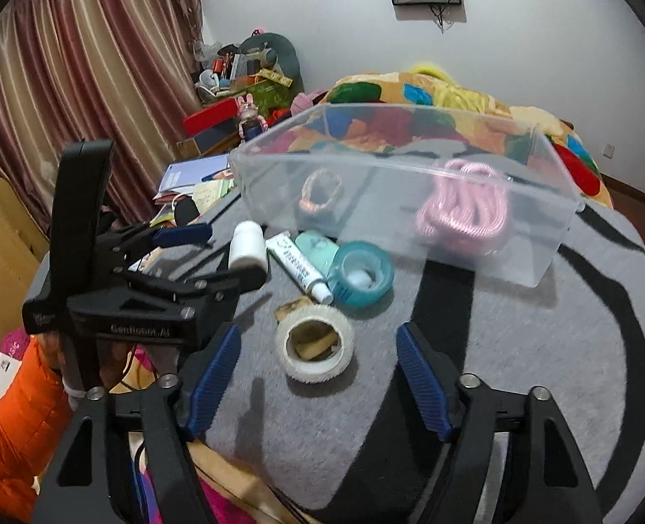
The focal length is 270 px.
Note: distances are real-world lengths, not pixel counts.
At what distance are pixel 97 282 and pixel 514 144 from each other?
36.2 cm

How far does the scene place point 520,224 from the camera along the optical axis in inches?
4.85

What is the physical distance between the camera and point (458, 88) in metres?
0.646

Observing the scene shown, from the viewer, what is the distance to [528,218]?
4.63 inches

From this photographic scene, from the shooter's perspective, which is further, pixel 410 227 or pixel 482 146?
pixel 482 146

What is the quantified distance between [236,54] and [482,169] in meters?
1.968

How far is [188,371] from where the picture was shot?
0.076 meters

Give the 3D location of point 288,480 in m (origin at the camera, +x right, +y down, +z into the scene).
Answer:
(-0.015, 0.105, 0.096)

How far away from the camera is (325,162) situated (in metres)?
0.163

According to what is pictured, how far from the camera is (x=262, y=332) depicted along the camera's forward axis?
0.165 m

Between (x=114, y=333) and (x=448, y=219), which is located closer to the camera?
(x=114, y=333)

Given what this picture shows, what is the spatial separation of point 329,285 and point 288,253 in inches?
1.92

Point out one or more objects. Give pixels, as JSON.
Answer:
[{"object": "clear bin", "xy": [408, 162]}]

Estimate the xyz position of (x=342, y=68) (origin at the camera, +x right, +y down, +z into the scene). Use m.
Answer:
(0.143, -1.275, 1.435)

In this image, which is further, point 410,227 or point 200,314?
point 410,227

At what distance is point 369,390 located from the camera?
125 mm

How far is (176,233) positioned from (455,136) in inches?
11.46

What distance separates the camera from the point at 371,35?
1.189 m
